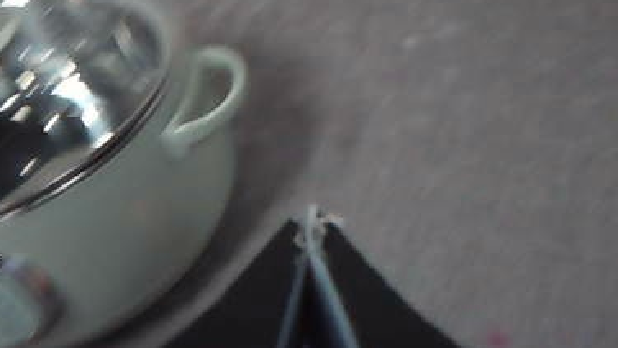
If one sentence says the pot seen at (10,176) is not left of centre and another says the pot seen at (10,176) is not right of centre, which sentence is wrong, the second or the first?
(A) the second
(B) the first
(B) the first
Would a small pan to the right move the lid closer to the edge of the picture?
(A) yes
(B) no
(A) yes
Which half, bottom or top, does the lid occupy after the frame is given a three-quarter turn clockwise?
(A) top
(B) bottom
(B) bottom
